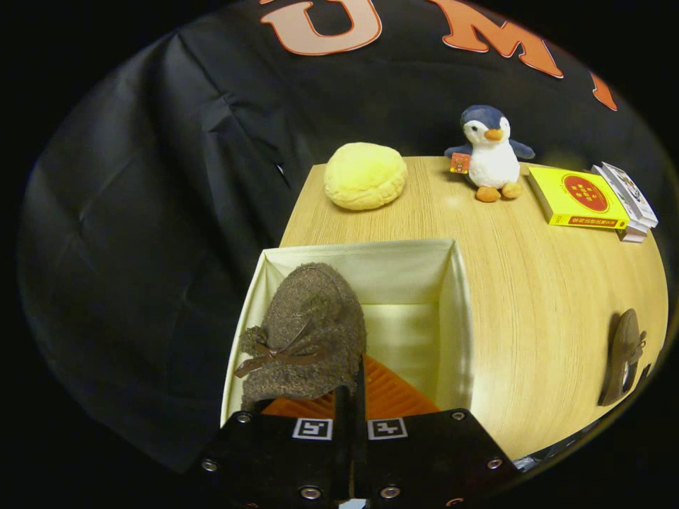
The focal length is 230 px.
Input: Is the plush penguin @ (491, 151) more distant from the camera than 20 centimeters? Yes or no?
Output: Yes.
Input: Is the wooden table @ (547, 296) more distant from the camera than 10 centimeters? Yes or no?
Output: Yes.
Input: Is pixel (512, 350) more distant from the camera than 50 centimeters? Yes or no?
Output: No.
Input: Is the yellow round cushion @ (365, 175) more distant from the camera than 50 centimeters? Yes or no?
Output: No.
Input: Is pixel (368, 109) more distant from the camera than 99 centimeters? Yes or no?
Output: No.
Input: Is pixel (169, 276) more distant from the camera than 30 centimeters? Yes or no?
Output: Yes.
